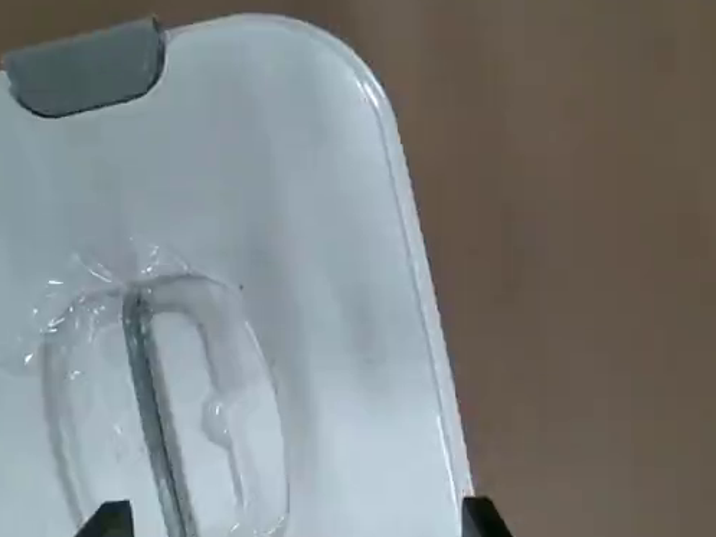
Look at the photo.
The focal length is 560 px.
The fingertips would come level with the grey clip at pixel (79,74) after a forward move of 79 millimetres.
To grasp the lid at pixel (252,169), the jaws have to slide left.
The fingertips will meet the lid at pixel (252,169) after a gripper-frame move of 24 millimetres left, 101 millimetres up and 77 millimetres forward.
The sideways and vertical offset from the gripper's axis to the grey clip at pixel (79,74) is 92 millimetres left and 139 millimetres up.
